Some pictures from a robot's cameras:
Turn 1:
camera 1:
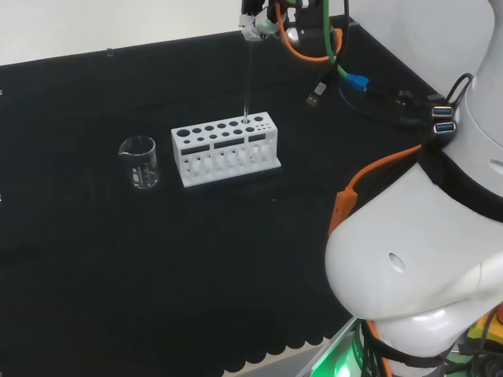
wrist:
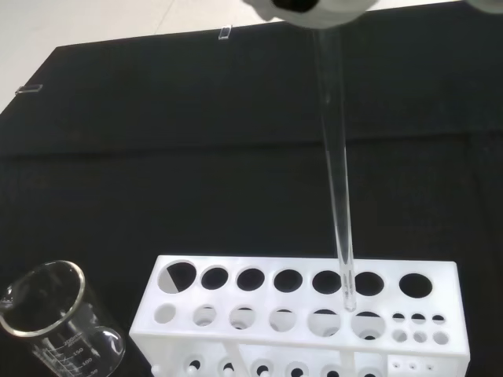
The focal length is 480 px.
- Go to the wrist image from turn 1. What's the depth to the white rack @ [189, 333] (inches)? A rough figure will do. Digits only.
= 13
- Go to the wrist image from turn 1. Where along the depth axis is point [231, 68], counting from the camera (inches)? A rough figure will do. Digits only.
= 30
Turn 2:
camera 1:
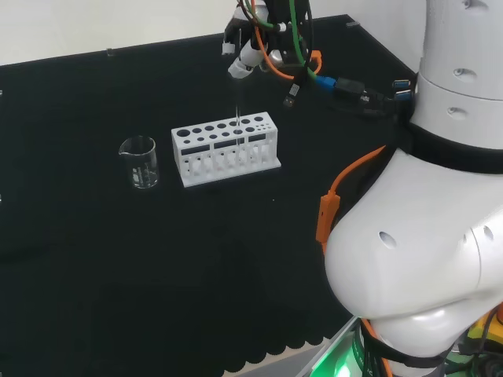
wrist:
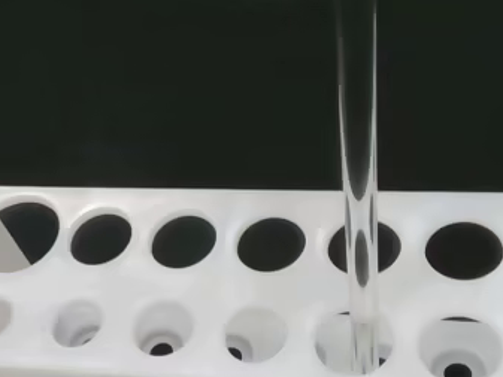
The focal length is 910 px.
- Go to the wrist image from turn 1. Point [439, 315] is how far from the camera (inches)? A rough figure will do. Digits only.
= 13
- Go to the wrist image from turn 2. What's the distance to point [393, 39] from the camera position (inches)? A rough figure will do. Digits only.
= 18
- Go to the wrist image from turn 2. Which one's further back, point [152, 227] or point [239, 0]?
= point [239, 0]
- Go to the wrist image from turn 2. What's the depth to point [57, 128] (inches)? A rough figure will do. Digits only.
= 18
